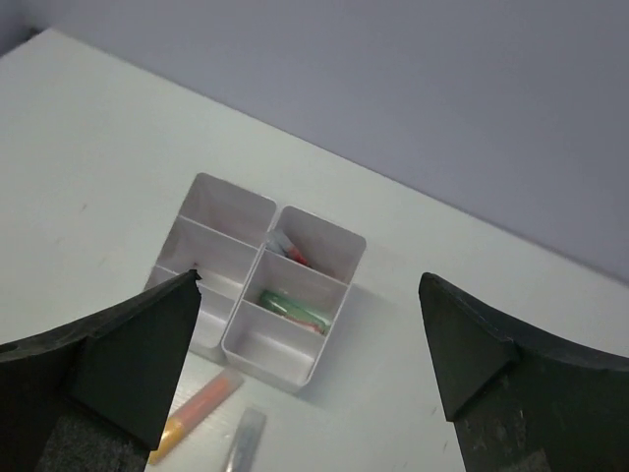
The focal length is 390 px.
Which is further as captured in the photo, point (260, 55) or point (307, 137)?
point (307, 137)

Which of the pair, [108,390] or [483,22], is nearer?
[108,390]

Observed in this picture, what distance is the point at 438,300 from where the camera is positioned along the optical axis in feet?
0.410

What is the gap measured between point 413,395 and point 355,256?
18.2cm

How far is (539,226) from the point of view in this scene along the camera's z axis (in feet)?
1.869

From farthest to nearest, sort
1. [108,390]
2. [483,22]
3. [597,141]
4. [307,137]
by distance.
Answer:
[307,137]
[597,141]
[483,22]
[108,390]

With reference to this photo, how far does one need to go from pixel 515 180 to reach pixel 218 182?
1.281ft

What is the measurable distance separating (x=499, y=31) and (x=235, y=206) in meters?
0.329

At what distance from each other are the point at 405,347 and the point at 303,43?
15.92 inches

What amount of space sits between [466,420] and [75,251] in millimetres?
507

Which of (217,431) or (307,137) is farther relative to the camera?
(307,137)

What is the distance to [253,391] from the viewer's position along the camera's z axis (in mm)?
423

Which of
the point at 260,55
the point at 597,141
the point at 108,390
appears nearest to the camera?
the point at 108,390

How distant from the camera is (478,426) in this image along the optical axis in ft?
0.305

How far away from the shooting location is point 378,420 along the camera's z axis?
0.428m

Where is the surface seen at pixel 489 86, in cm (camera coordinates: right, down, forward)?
(18.9, -16.7, 43.4)

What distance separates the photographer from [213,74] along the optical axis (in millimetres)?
599

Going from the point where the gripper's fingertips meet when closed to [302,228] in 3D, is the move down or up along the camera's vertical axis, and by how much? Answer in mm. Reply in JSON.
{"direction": "up", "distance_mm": 24}

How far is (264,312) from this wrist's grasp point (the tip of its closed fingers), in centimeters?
24.8

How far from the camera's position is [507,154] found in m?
0.496

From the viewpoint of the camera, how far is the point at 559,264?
0.575 meters

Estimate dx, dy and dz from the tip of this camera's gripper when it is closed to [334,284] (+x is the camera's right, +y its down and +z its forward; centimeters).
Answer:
(1.7, 3.3, 24.1)

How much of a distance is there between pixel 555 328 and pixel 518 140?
261 mm

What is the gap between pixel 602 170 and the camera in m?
0.457

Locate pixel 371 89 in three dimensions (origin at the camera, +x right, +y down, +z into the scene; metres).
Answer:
(0.063, -0.188, 0.504)

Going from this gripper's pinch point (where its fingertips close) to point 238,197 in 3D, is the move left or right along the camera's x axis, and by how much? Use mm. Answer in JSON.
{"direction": "left", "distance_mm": 84}

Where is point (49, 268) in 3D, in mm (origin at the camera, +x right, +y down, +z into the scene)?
(-328, 43, 457)
